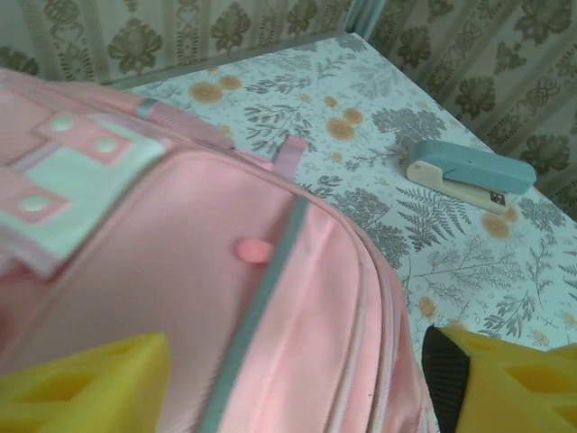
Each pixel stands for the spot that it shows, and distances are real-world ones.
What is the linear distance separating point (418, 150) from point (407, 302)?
19.3 centimetres

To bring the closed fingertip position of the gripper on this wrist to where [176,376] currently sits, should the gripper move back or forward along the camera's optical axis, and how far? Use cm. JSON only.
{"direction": "forward", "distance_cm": 6.0}

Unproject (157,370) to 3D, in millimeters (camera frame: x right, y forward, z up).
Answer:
(-33, 87, -38)

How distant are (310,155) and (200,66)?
199 mm

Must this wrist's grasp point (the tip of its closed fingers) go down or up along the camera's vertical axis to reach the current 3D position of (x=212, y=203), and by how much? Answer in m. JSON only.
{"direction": "up", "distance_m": 0.042}

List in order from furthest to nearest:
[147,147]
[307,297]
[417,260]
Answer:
[417,260] > [147,147] > [307,297]

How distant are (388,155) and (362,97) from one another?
0.374 feet

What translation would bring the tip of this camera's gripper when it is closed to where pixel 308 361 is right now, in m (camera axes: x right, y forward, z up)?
(0.007, 0.081, -0.038)

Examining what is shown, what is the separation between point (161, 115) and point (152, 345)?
0.873 feet

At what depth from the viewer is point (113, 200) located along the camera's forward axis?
0.198 metres

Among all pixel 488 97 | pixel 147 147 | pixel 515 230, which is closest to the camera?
pixel 147 147

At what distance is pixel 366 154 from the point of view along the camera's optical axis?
0.461 m

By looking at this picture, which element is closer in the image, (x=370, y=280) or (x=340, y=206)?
(x=370, y=280)

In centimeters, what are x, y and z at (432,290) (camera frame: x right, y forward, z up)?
(15.0, 37.3, -7.8)

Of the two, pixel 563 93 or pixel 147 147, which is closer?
pixel 147 147

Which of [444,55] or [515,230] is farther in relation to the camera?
[444,55]

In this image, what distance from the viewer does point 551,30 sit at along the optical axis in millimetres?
467

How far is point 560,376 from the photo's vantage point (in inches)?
2.63

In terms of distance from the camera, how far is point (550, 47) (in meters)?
0.476

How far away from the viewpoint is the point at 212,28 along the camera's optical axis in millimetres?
474

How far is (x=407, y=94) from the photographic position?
0.566 m

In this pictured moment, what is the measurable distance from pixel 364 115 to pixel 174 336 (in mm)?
430

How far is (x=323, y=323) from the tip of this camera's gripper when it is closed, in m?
0.095

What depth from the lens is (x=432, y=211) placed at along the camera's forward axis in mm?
437

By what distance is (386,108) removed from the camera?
52.9 centimetres

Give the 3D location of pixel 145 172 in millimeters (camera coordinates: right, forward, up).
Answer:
(-88, 210, 27)

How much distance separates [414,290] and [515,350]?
0.306 metres
